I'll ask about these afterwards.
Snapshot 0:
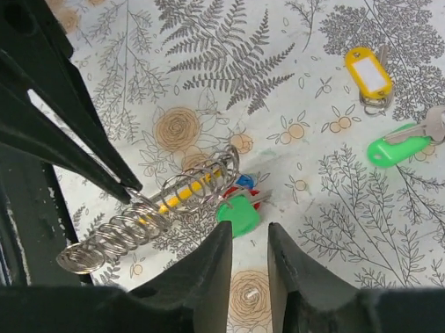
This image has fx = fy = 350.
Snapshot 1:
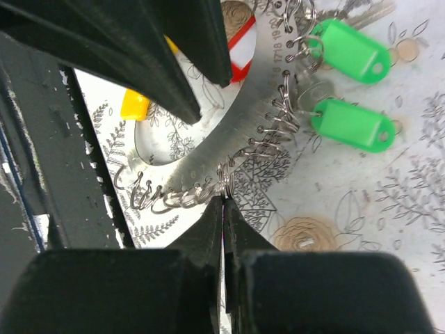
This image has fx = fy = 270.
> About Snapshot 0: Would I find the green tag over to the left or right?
right
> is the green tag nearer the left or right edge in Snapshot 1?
right
